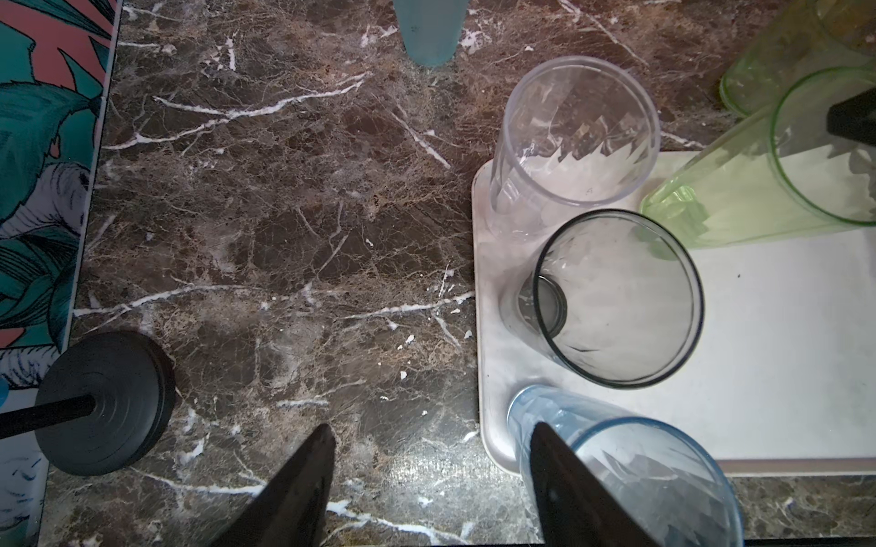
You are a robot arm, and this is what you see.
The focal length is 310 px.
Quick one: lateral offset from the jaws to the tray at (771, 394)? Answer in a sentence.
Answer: To line the gripper up with the tray, it needs to move 11.9 in to the right.
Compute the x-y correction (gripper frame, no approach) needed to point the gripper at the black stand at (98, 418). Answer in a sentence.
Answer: Aligning the claw with the black stand at (98, 418) in the gripper's own frame takes 11.0 in to the left and 5.4 in down.
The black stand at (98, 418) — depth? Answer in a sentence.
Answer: The black stand at (98, 418) sits 10.2 in from the camera.
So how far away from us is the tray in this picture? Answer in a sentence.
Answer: The tray lies at roughly 10.7 in from the camera.
